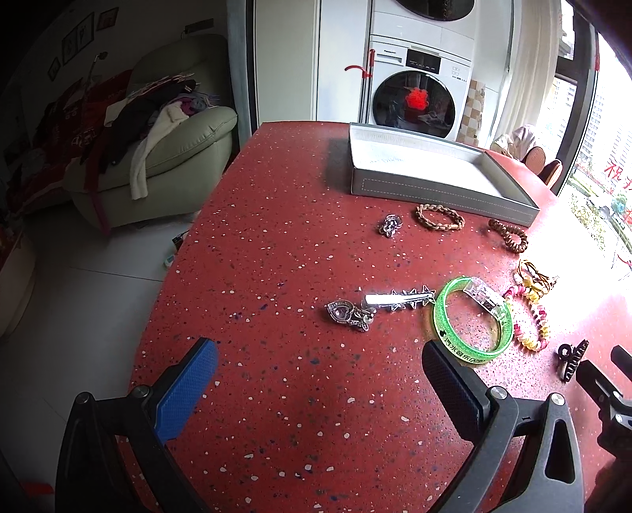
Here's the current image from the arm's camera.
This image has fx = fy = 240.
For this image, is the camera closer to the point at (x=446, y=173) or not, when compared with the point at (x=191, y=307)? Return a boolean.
False
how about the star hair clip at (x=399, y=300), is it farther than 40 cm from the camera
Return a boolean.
False
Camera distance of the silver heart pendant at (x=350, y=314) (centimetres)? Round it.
17
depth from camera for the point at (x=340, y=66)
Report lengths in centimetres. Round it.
97
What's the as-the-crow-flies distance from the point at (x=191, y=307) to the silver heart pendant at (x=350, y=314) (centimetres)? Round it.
12
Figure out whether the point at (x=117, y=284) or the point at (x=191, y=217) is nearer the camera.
point at (x=117, y=284)
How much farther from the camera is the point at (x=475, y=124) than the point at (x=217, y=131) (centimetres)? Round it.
34
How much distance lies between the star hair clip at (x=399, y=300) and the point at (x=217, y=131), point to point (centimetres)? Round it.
90
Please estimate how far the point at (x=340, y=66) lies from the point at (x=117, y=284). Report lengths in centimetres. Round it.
156
